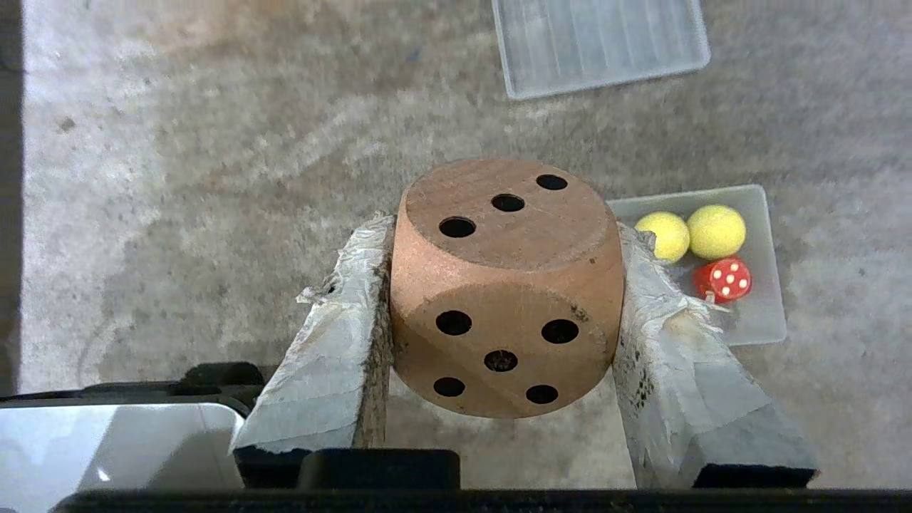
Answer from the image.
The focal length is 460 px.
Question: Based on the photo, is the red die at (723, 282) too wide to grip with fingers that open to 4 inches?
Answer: No.

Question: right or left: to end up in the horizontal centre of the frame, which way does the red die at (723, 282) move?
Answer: Left.

